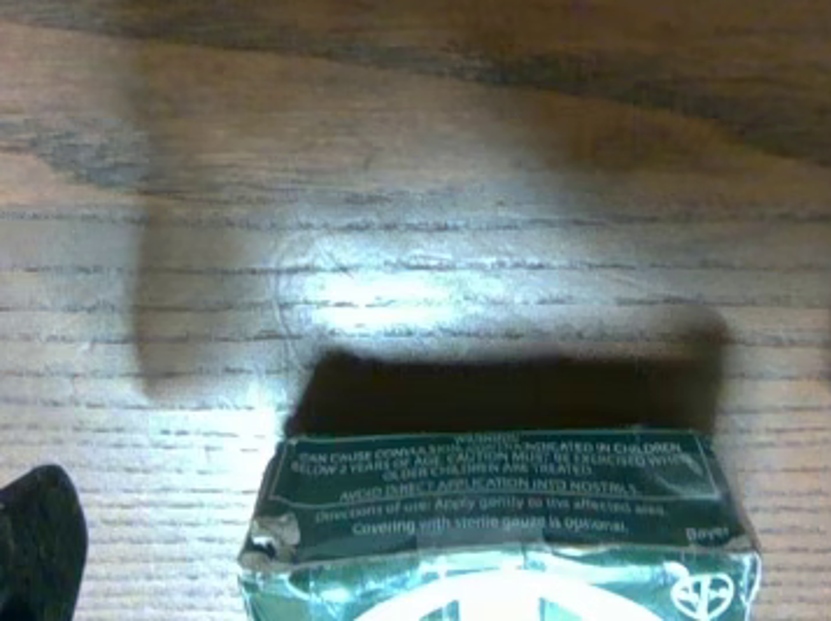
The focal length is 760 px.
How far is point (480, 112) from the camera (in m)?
0.094
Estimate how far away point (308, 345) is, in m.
0.108
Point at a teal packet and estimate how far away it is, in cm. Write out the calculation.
Position in the image: (496, 543)
Endpoints: (245, 543), (753, 543)
Size in the image = 753 - 245 = 508 px
Actual size ~ 6.1 cm
Depth = focal length * actual size / size in the image = 760 * 6.1 / 508 = 9.1 cm
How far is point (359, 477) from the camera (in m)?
0.099
